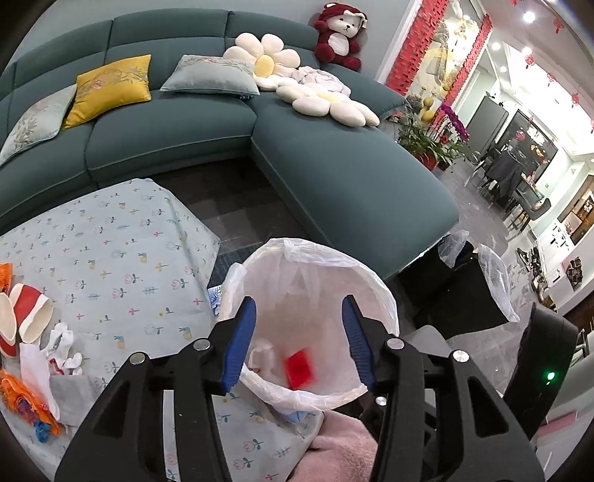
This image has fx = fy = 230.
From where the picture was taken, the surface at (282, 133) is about 762 mm away.
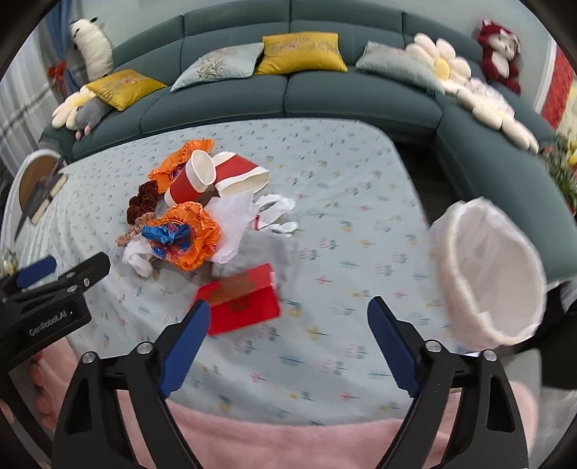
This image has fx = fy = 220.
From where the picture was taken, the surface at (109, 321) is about 227 mm away.
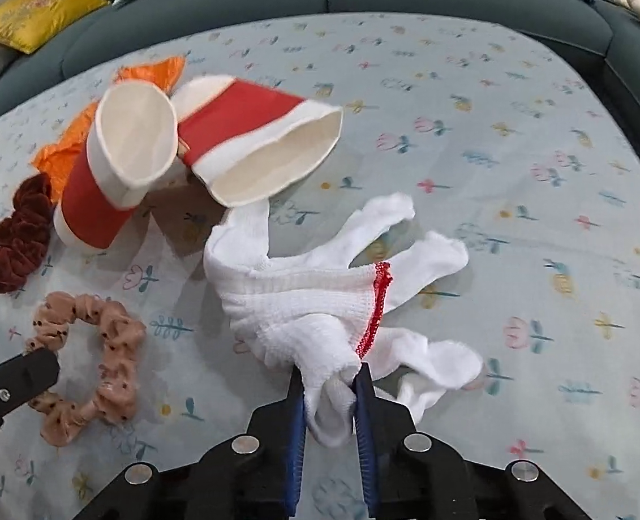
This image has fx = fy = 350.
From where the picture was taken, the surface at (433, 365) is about 124 mm away.
